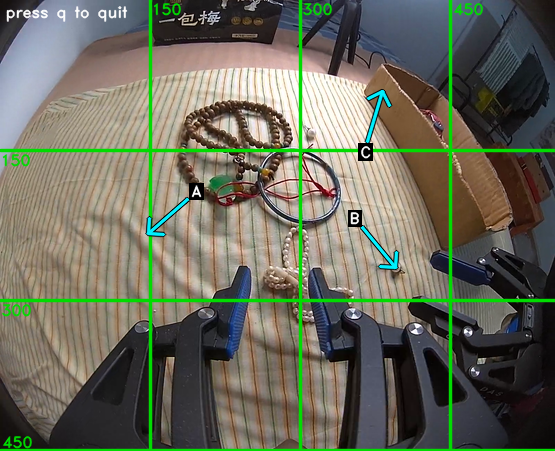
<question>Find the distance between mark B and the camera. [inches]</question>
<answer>About 6.1 inches.</answer>
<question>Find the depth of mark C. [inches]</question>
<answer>It's about 8.7 inches away.</answer>
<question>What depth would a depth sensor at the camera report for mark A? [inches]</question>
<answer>It's roughly 5.1 inches from the lens.</answer>
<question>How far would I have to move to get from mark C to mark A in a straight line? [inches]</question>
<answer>Straight line: 12.0 inches.</answer>
